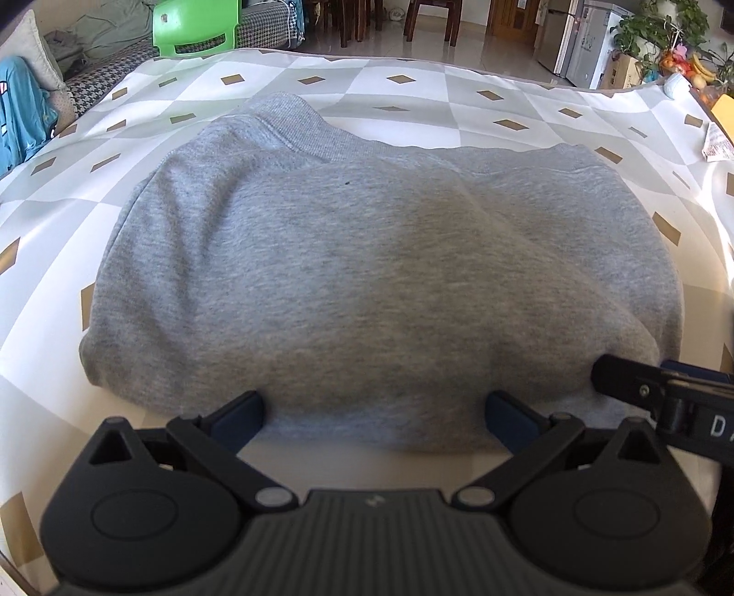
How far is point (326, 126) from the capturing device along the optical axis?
0.239m

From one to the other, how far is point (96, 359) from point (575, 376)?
0.779 feet

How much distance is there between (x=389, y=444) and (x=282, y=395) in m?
0.051

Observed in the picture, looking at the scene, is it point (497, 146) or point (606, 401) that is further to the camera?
point (497, 146)

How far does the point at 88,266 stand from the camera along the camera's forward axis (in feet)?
0.675

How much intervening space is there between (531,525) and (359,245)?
0.133 m

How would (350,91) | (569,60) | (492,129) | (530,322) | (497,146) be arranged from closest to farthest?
1. (530,322)
2. (497,146)
3. (492,129)
4. (350,91)
5. (569,60)

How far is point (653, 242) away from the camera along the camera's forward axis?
166 millimetres

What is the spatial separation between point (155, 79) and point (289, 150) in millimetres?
743

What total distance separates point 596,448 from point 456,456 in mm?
75

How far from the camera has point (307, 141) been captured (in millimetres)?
223

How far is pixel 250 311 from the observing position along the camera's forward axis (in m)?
0.152

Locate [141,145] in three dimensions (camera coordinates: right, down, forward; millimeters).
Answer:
(-302, -221, 325)

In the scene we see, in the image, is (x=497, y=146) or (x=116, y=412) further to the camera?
(x=497, y=146)

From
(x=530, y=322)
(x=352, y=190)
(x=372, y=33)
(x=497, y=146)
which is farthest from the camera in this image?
(x=372, y=33)

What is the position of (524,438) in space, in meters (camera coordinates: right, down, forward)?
(0.051, 0.042, 0.104)

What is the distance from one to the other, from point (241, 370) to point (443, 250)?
0.105 meters

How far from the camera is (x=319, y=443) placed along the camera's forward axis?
5.67 inches

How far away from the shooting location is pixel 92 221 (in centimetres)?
22.9

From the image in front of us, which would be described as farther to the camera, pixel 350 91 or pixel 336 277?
pixel 350 91

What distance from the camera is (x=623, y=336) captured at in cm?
13.9

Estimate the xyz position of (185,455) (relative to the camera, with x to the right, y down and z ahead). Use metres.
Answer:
(-0.050, 0.037, 0.075)

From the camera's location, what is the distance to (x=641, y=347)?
0.136m
